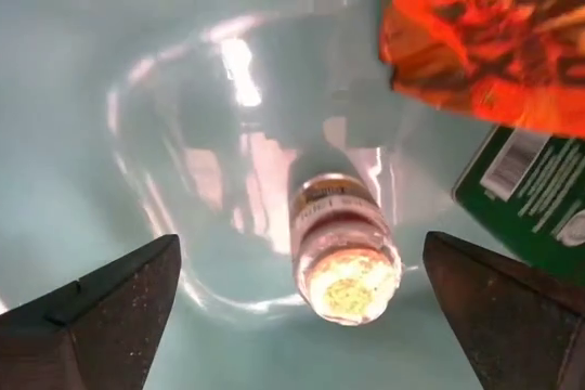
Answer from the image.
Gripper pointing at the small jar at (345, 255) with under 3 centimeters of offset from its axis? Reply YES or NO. YES.
